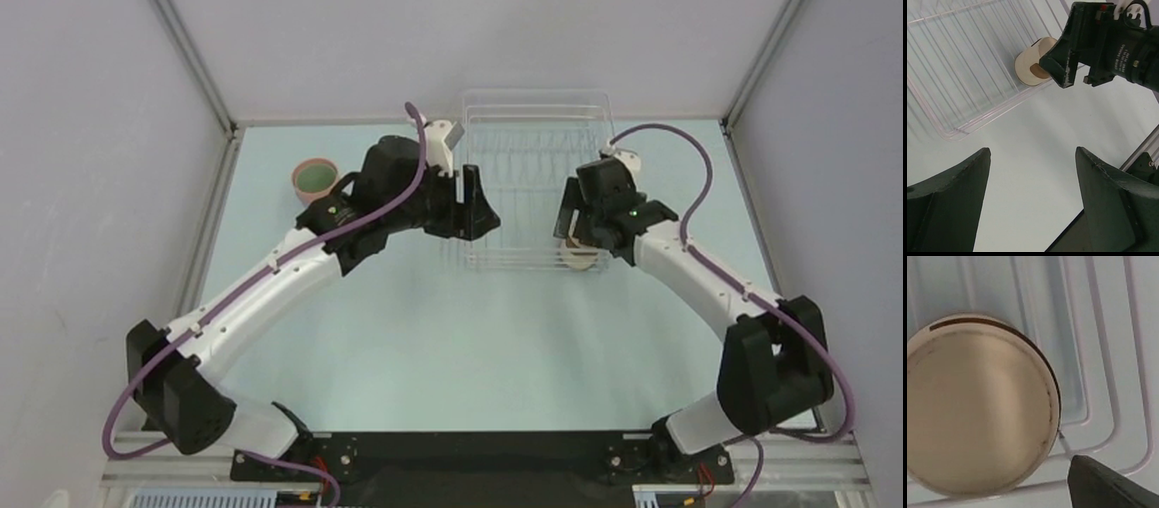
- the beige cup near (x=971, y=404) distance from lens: 15.7 centimetres.
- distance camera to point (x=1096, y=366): 26.1 centimetres.
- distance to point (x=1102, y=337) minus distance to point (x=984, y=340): 10.3 centimetres.
